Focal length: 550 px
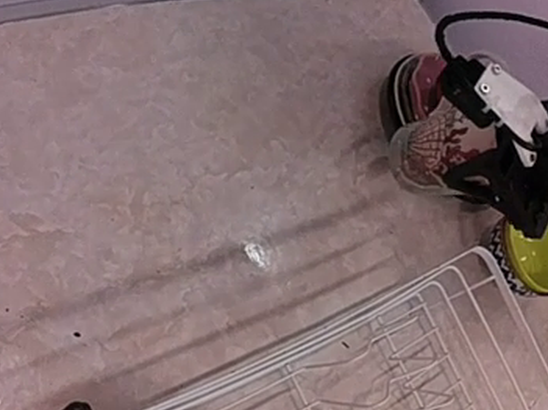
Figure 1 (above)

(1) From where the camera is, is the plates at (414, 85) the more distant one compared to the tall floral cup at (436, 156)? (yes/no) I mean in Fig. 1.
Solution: yes
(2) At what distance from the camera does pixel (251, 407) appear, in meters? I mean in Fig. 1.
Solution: 0.442 metres
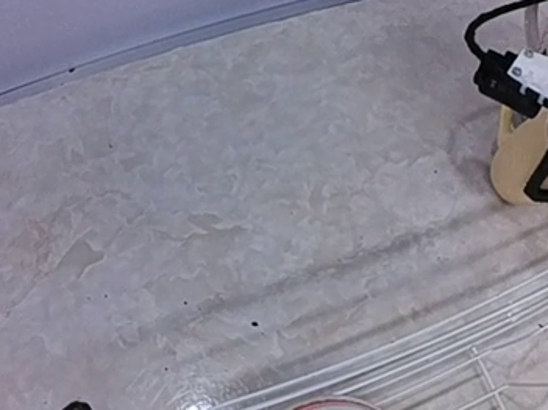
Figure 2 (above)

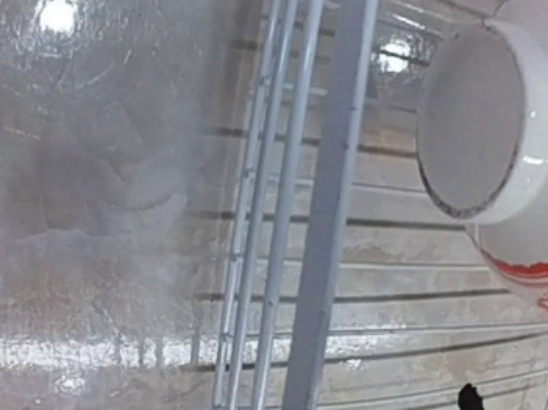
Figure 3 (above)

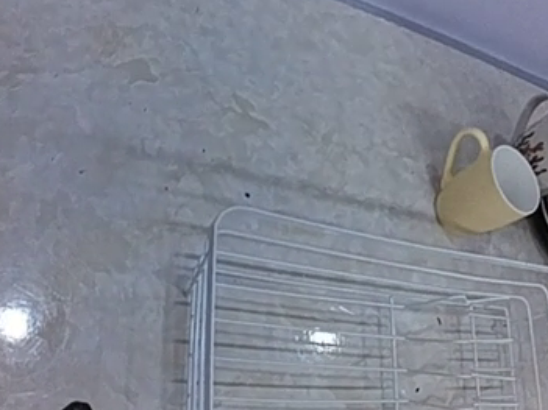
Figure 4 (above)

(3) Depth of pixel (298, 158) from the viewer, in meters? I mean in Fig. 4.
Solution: 0.554 metres
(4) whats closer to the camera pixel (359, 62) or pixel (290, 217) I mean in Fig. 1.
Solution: pixel (290, 217)
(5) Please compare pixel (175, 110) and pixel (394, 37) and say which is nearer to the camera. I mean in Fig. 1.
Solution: pixel (175, 110)
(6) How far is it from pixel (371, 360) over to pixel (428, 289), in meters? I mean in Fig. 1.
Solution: 0.119 metres
